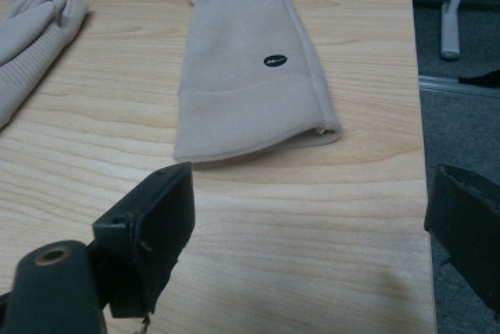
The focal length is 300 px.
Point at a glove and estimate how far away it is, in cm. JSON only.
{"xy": [254, 105], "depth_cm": 16.4}
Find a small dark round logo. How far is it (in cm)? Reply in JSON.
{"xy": [275, 60], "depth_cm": 19.0}
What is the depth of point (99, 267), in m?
0.062
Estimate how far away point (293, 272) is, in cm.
11.7
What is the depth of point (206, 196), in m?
0.143
